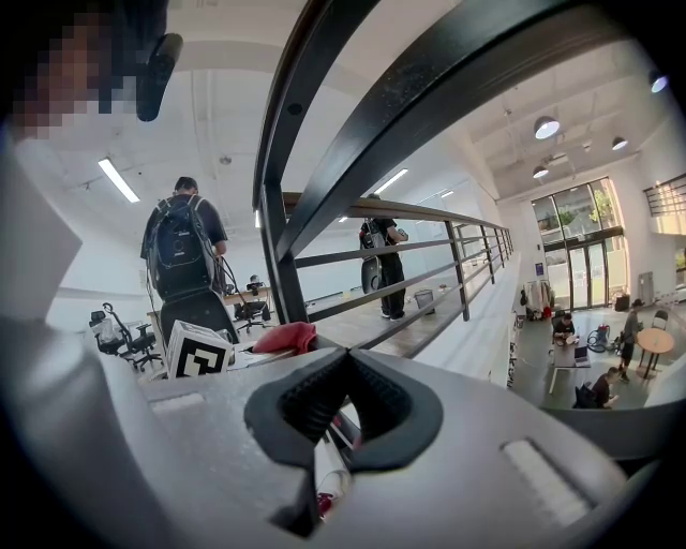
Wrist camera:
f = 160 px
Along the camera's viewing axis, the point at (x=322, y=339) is 0.264 m out.
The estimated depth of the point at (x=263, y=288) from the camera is 1.199 m.
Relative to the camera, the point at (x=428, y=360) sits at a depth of 0.816 m.
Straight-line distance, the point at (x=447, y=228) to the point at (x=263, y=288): 1.519 m.
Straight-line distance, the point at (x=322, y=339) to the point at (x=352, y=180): 0.247 m.
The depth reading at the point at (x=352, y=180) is 0.101 m.
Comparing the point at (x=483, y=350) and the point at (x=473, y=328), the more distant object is the point at (x=473, y=328).
